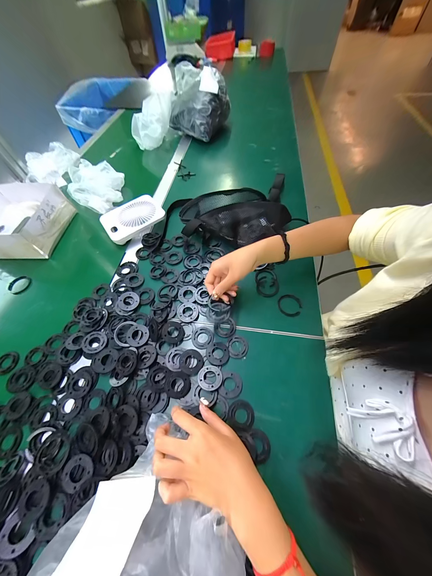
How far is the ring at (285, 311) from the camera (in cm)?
44.8
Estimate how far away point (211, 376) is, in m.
0.363
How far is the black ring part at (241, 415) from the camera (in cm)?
34.2
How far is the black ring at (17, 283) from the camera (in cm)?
51.4
